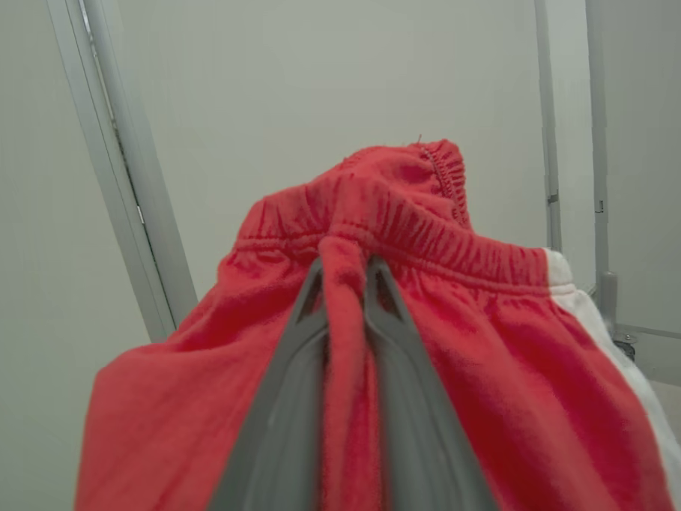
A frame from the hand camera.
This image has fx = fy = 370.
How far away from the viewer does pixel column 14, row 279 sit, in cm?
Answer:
37.9 cm
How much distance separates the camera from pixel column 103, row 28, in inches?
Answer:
15.2 in
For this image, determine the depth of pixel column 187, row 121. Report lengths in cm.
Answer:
45.7 cm
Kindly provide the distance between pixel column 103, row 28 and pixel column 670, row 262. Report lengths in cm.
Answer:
110.8 cm
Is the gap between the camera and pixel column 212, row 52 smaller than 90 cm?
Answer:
Yes
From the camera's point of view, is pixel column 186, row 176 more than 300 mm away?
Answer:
Yes
